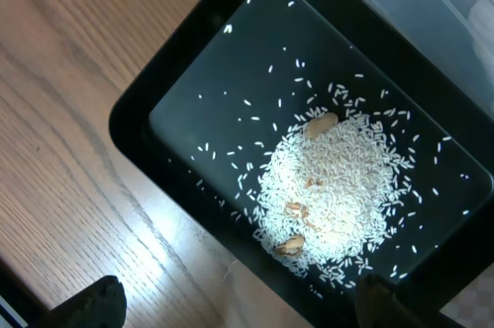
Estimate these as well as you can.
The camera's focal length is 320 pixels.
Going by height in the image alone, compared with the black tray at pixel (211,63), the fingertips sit lower.
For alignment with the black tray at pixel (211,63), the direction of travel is left.
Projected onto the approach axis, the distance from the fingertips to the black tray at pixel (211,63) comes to 8 inches.
